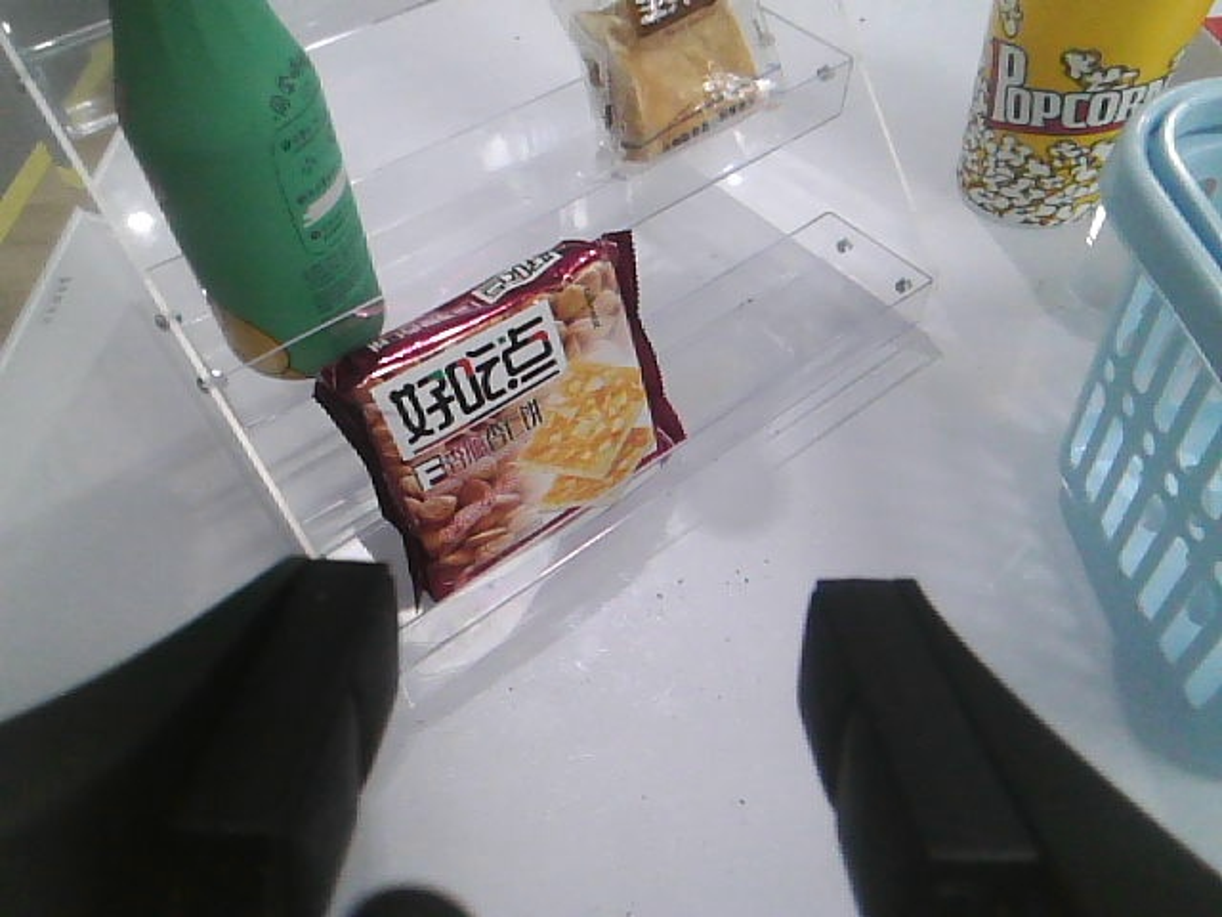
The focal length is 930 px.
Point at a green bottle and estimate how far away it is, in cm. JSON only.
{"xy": [218, 90], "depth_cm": 29.3}
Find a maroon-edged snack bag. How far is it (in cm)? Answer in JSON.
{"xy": [499, 415], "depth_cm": 38.1}
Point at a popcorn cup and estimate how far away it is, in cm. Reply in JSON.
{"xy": [1072, 67], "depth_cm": 49.2}
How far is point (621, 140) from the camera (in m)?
0.44
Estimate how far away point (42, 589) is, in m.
0.44
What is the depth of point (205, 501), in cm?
47.2
